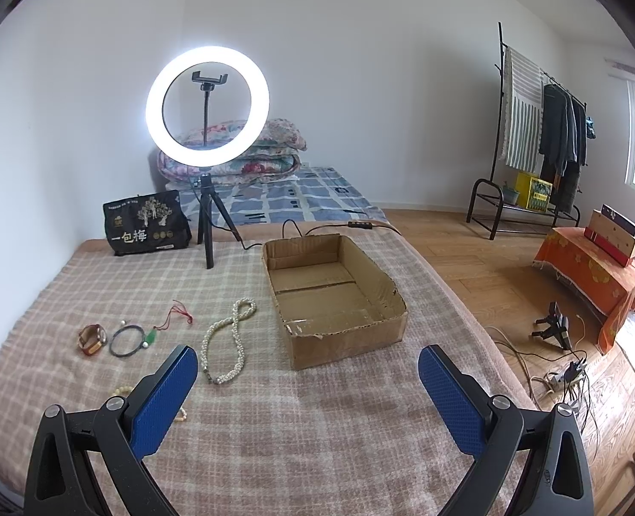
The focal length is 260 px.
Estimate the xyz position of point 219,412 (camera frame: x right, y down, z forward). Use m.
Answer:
(-0.114, 0.179, 0.254)

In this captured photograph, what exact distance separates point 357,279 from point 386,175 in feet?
5.15

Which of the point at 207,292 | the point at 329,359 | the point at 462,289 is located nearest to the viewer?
the point at 329,359

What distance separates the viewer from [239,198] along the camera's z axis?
103.2 cm

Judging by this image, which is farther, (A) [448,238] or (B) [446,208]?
(B) [446,208]

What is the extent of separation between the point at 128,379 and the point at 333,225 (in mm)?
615

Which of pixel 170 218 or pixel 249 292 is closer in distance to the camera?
pixel 249 292

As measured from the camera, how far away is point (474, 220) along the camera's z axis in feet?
6.15

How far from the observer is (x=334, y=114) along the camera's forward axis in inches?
62.66

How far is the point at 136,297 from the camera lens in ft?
1.39

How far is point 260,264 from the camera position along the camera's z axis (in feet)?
1.80

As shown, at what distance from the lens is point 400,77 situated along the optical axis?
147.1 centimetres

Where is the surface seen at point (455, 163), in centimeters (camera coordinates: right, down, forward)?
(111.7, -77.1, 182.6)

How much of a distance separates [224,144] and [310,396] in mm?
478

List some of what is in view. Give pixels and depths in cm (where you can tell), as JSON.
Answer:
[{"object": "clothes rack", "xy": [499, 114]}, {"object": "empty cardboard box", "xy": [335, 295], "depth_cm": 45.9}, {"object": "thick pearl necklace", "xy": [228, 342]}]

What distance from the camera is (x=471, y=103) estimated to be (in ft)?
5.16

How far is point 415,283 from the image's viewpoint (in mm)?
490

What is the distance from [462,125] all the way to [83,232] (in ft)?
7.83
